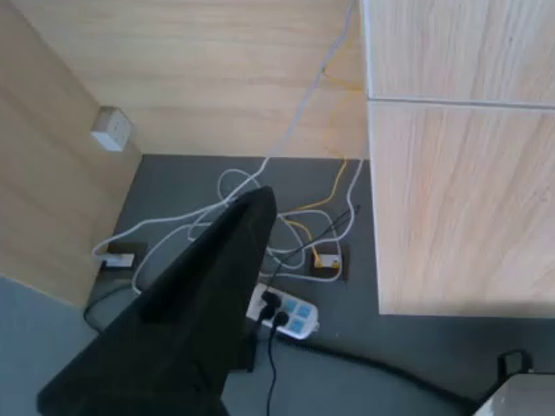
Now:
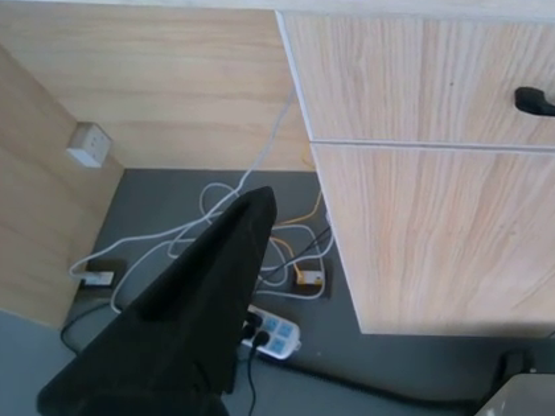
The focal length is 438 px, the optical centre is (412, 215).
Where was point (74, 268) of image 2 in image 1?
[96, 250]
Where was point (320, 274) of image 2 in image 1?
[337, 257]
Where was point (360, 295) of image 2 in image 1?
[386, 269]
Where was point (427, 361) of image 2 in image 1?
[444, 341]
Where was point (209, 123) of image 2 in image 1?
[230, 108]
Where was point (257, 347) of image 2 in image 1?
[276, 328]
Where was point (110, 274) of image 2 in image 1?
[130, 256]
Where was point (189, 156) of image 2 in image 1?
[208, 142]
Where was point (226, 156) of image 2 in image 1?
[244, 142]
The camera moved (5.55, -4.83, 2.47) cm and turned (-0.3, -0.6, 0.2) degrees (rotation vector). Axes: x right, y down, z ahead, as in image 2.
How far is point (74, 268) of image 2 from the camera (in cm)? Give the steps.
In image 1: (96, 250)
Lens distortion: small
With the camera's turn undone = (96, 250) rotated by (0.3, 0.6, -0.2) degrees = (103, 249)
Shift in x = 103 - 74 = 29 px
Pixels from centre = 103 - 412 = -309 px
Depth = (focal length * move right - pixels from centre * move ahead) / shift = (438 * 5.55 - (-309) * 2.47) / 29 = (2430.9 - (-763.23)) / 29 = 3194.13 / 29 = 110.1 cm
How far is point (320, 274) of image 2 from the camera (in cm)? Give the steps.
In image 1: (337, 257)
Lens distortion: small
With the camera's turn undone = (337, 257) rotated by (0.3, 0.6, -0.2) degrees = (342, 255)
Shift in x = 342 - 320 = 22 px
Pixels from centre = 342 - 412 = -70 px
Depth = (focal length * move right - pixels from centre * move ahead) / shift = (438 * 5.55 - (-70) * 2.47) / 22 = (2430.9 - (-172.9)) / 22 = 2603.8 / 22 = 118.4 cm
